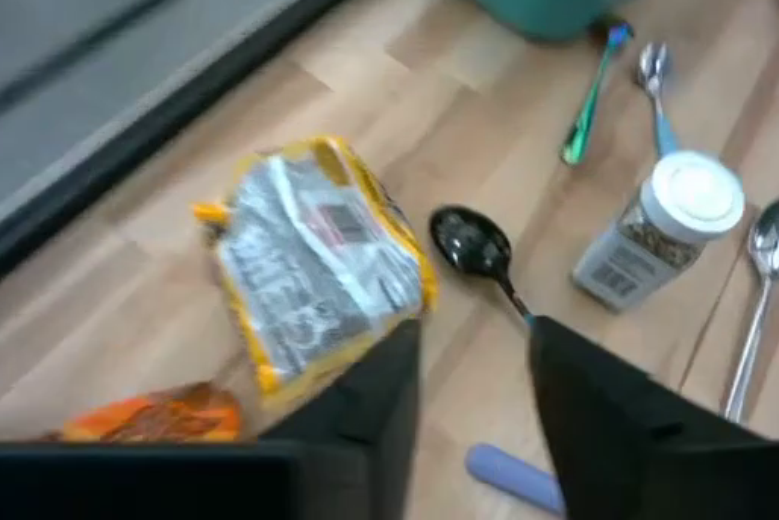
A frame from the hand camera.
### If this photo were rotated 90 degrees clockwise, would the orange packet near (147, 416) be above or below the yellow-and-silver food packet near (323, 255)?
Above

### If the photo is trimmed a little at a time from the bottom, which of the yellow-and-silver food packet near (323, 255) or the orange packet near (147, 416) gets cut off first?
The orange packet

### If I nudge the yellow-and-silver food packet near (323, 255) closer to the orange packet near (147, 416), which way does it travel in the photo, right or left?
Left

